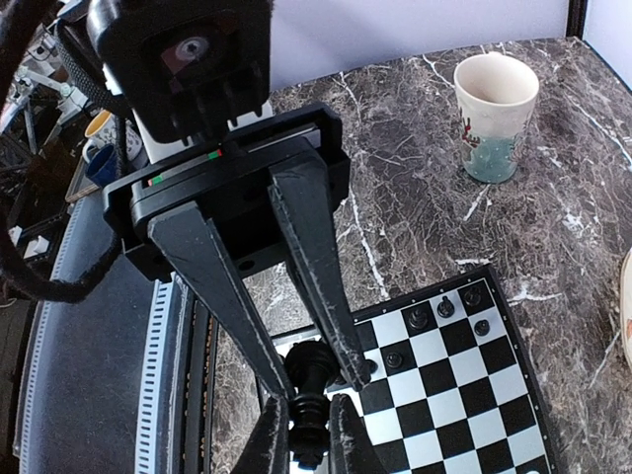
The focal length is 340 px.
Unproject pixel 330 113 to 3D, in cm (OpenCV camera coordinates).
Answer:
(0.9, -5.0, 13.0)

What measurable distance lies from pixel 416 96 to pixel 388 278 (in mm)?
314

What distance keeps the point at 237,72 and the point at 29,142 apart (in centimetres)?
380.4

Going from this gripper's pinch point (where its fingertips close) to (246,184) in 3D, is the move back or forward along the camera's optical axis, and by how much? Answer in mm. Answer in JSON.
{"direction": "forward", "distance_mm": 23}

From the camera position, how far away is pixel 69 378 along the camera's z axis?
458 millimetres

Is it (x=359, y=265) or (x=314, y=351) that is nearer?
(x=314, y=351)

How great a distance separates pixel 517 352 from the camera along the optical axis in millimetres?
271

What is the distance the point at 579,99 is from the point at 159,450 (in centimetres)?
79.8

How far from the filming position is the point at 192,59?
62mm

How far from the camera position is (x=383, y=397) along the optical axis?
29.7 centimetres

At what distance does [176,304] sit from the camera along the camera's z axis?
1.488 feet

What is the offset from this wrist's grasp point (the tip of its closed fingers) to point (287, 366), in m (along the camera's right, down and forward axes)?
(-0.007, -0.010, 0.012)

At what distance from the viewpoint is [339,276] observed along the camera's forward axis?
105 millimetres

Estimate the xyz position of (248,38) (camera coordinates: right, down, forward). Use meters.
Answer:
(-0.013, -0.043, 0.063)

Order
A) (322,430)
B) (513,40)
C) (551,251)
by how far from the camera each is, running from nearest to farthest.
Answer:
(322,430), (551,251), (513,40)

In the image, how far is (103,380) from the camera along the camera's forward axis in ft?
1.418

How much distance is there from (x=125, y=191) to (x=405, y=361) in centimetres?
28.8

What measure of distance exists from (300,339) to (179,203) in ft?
0.911

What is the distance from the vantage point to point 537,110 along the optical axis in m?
0.405

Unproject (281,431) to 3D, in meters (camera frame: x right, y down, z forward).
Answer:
(-0.006, 0.046, 0.072)

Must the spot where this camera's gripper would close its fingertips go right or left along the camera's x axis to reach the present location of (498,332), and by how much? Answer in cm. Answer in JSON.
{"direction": "right", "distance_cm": 18.7}

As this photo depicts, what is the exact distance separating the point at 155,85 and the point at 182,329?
423mm

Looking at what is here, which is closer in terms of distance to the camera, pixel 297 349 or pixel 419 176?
pixel 297 349

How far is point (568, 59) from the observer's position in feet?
1.406

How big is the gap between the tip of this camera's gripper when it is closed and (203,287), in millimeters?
49

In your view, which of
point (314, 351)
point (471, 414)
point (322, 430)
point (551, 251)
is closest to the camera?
point (322, 430)

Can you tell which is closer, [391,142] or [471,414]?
[471,414]
